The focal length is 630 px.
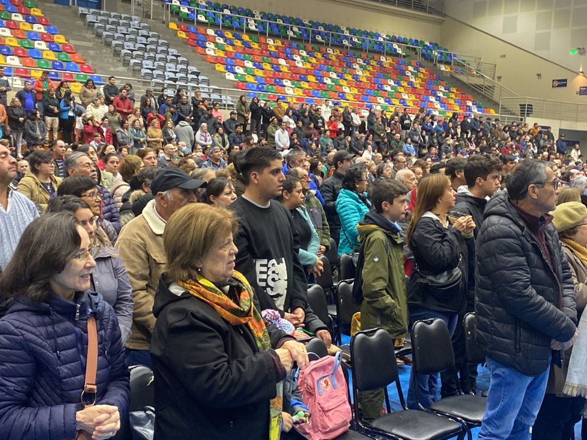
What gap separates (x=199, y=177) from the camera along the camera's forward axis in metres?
4.70

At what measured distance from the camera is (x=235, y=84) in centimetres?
1880

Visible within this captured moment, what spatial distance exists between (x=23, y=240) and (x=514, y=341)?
212 cm

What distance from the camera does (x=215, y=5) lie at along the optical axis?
2207 cm

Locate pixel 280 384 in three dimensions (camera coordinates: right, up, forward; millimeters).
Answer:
(-43, -568, 2163)

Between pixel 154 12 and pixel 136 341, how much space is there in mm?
18930

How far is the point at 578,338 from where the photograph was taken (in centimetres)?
311

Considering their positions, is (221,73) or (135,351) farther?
(221,73)

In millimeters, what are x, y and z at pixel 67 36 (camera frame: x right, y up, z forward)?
(-6066, 4920, 17046)

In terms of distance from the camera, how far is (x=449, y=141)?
18.9 m

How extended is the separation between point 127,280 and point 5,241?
890 mm

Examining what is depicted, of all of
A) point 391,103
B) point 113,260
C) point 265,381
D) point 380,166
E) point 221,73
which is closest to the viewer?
point 265,381

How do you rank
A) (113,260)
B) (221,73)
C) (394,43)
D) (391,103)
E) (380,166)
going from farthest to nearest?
1. (394,43)
2. (391,103)
3. (221,73)
4. (380,166)
5. (113,260)

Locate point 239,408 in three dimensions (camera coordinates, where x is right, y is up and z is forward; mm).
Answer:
(-173, -598, 1995)

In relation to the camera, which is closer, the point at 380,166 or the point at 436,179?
the point at 436,179

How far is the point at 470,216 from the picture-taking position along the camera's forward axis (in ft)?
13.8

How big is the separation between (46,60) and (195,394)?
15.2m

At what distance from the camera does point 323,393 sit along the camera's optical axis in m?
2.84

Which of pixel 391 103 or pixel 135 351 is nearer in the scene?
pixel 135 351

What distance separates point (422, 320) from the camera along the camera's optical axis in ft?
12.5

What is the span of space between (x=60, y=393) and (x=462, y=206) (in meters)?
3.15

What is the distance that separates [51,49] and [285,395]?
15.6 meters

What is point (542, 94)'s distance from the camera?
2617 cm
